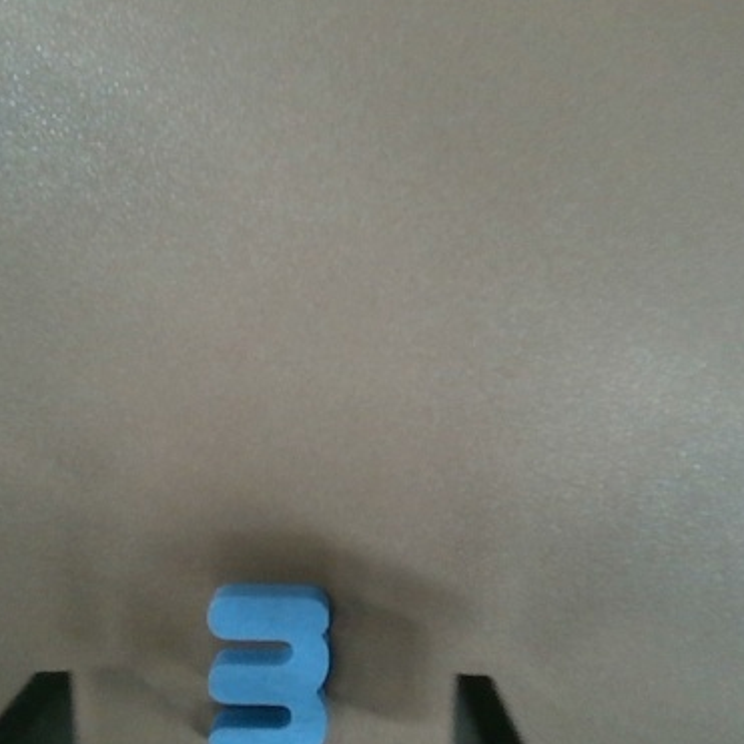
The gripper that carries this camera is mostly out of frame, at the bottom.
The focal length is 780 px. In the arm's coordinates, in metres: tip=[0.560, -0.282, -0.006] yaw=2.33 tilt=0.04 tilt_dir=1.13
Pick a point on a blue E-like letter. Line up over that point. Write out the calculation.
Blue E-like letter: at (271, 722)
Where the gripper would land: (262, 729)
Error right in the image ≈ 0.003 m
Error up in the image ≈ 0.004 m
Image right, in the arm's axes = (cos(yaw), sin(yaw)) = (cos(2.33), sin(2.33)) = (-0.688, 0.725)
Image up, in the arm's axes = (-sin(yaw), cos(yaw)) = (-0.725, -0.688)
Move = error right * image right + error up * image up = 0.003 * (-0.688, 0.725) + 0.004 * (-0.725, -0.688) = (-0.005, -0.001) m
Target = tip + move = (0.560, -0.282) + (-0.005, -0.001) = (0.555, -0.283) m
Distance to move = sqrt((-0.005)^2 + (-0.001)^2) = 0.005 m
Lined up before the move (within 0.02 m)? 0.005 < 0.02, so yes
